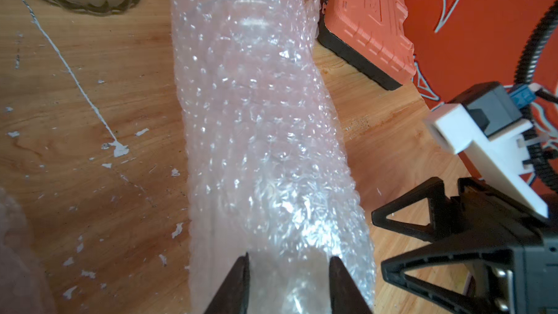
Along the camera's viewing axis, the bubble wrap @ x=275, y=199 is 9.7 centimetres out.
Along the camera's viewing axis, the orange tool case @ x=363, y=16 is 32.5 centimetres out.
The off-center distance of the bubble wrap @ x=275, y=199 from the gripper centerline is 0.7 centimetres left.
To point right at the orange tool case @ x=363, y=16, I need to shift 11.6 centimetres right and 11.6 centimetres up.
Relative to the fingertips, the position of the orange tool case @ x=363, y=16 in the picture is higher.
